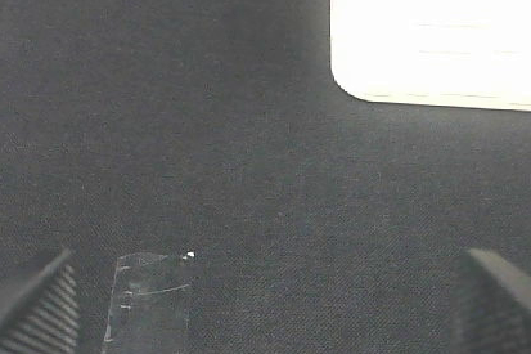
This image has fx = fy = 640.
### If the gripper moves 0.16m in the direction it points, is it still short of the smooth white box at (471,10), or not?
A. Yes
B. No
A.

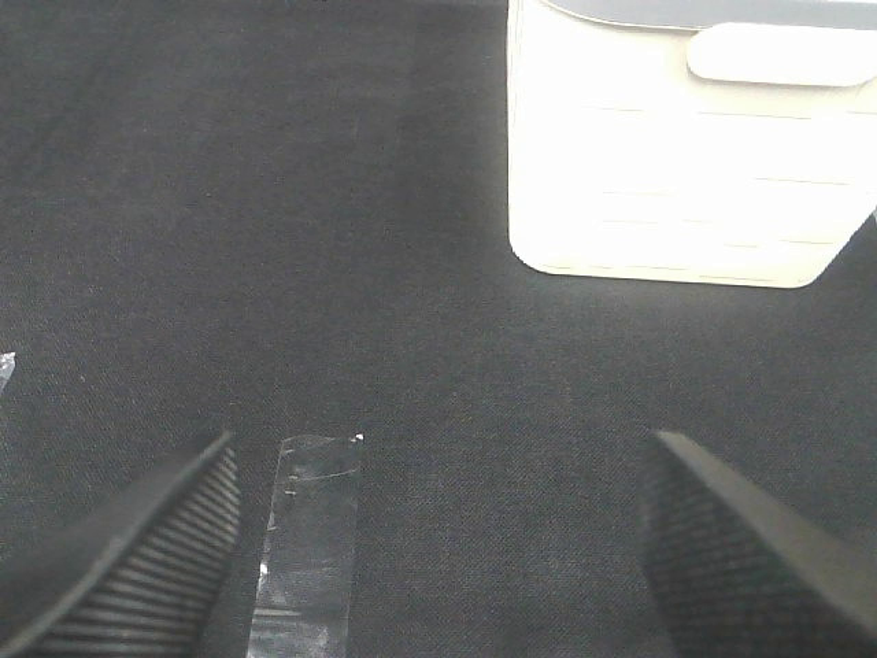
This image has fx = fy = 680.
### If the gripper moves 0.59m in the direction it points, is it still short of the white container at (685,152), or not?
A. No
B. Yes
A.

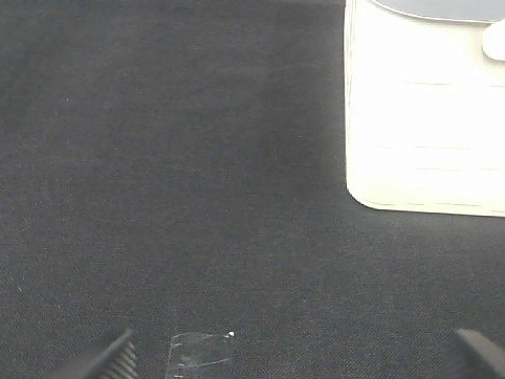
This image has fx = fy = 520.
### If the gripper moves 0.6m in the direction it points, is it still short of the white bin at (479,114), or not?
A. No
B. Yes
A.

